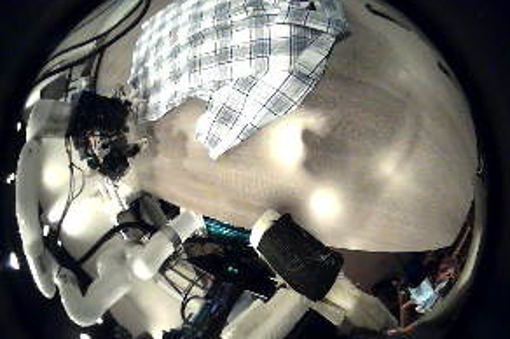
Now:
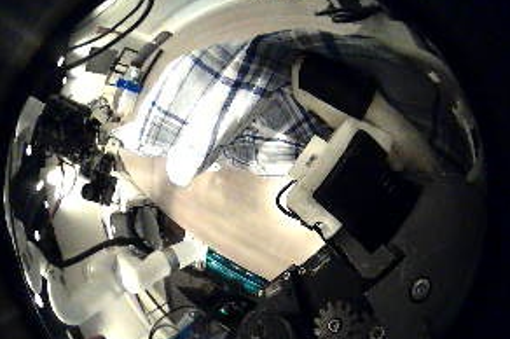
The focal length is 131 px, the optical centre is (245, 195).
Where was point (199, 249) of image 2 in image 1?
[196, 217]
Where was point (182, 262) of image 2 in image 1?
[182, 236]
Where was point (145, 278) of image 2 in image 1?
[151, 262]
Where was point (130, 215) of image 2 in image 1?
[134, 210]
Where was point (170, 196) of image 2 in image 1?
[150, 178]
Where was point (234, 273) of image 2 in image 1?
[233, 231]
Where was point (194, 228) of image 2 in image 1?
[179, 199]
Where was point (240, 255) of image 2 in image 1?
[225, 213]
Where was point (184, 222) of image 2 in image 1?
[170, 197]
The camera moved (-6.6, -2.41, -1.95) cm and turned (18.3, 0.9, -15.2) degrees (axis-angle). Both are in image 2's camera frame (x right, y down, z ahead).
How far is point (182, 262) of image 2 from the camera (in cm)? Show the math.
In image 1: (182, 236)
Lens distortion: too large to triangulate
Depth ≈ 41.2 cm
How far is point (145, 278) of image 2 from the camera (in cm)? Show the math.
In image 1: (151, 262)
Lens distortion: too large to triangulate
Depth ≈ 28.9 cm
